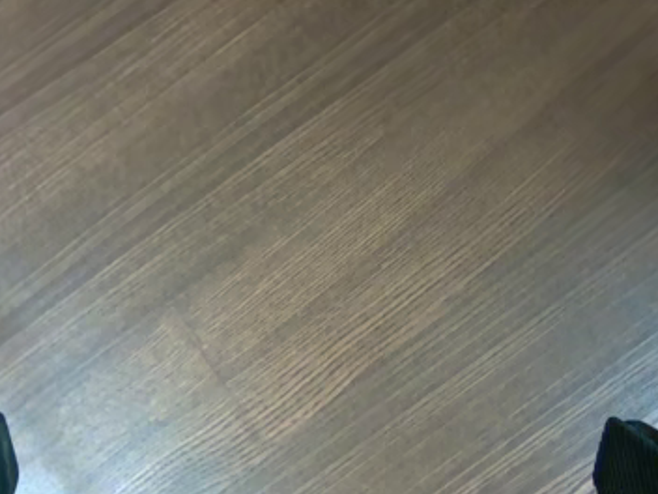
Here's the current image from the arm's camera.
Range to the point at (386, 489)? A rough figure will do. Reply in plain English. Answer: The distance from the camera to the point at (386, 489) is 34 cm.
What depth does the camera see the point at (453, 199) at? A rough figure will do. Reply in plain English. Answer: The point at (453, 199) appears at a camera distance of 36 cm.
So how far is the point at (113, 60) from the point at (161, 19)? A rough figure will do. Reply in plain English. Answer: The actual distance between the point at (113, 60) and the point at (161, 19) is close to 4 cm.
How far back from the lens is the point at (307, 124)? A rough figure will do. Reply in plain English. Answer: The point at (307, 124) appears at a camera distance of 37 cm.
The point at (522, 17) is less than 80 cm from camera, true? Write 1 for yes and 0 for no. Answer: 1
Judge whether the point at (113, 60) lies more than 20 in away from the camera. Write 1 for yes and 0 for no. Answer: 0
